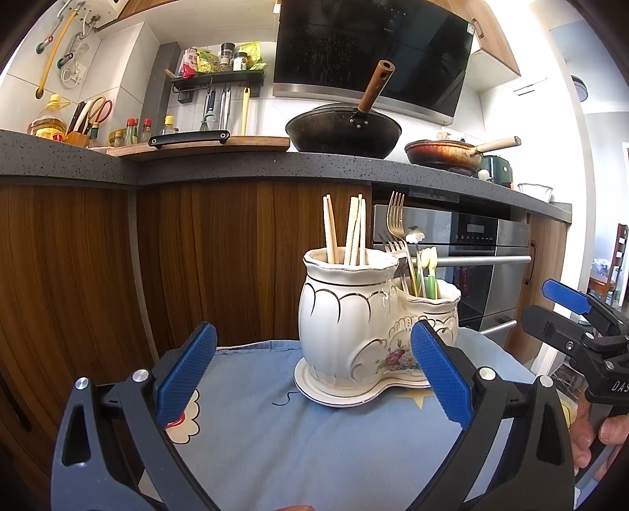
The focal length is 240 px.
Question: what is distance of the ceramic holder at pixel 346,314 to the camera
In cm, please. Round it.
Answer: Roughly 18 centimeters

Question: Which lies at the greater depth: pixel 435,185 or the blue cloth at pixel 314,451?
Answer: Pixel 435,185

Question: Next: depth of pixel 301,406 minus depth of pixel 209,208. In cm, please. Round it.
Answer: Roughly -19 centimeters

